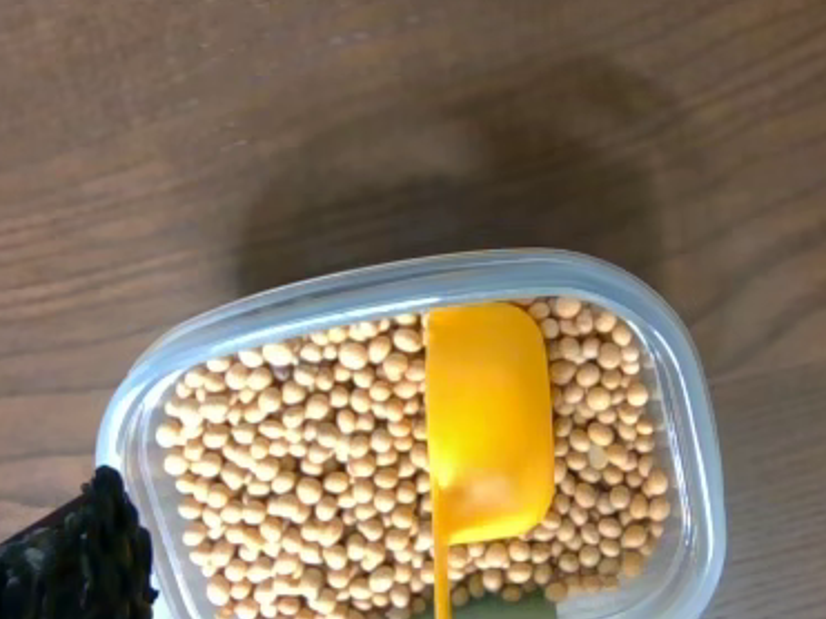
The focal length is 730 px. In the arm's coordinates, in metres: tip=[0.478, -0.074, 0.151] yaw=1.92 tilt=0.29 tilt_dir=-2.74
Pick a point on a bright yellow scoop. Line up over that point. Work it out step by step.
Bright yellow scoop: pixel (486, 364)
Where the gripper would land: (484, 341)
Error right in the picture ≈ 0.000 m
Error up in the picture ≈ -0.005 m
Picture right, in the arm's axes = (cos(yaw), sin(yaw)) = (cos(1.92), sin(1.92)) = (-0.342, 0.940)
Picture up, in the arm's axes = (-sin(yaw), cos(yaw)) = (-0.940, -0.342)
Move = error right · picture right + error up · picture up = 0.000 · (-0.342, 0.940) + (-0.005) · (-0.940, -0.342) = (0.005, 0.002) m
New position = tip + move = (0.478, -0.074) + (0.005, 0.002) = (0.483, -0.072) m
Length of the move = √(0.005² + 0.002²) = 0.005 m
Lined up before the move (within 0.02 m)? 0.005 < 0.02, so yes
